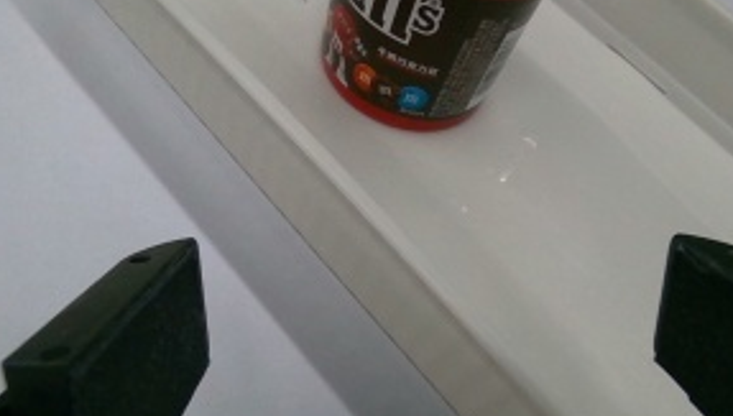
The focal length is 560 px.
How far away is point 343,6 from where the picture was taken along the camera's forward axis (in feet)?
0.577

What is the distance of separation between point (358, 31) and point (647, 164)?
131mm

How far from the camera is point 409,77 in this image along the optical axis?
0.177 m

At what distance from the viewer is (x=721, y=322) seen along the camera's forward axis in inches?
3.10

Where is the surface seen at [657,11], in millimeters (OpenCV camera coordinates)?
(132, -89, 249)

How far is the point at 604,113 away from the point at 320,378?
166 mm

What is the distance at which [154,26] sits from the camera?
0.551ft

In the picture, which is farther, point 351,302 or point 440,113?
point 440,113

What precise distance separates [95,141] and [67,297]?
1.97 inches

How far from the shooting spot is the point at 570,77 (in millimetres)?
240

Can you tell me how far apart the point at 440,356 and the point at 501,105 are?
0.386ft

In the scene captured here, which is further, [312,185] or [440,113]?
[440,113]

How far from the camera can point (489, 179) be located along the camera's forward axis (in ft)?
0.645

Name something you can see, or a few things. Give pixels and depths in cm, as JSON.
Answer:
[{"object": "tray wall", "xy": [407, 302], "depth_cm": 13.7}, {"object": "tub", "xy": [432, 24], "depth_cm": 15.9}]

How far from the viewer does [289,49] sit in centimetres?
20.7

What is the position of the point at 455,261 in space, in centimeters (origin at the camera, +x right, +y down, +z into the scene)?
(2.9, 1.7, 17.6)

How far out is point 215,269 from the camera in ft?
0.515

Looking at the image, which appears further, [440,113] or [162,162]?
[440,113]
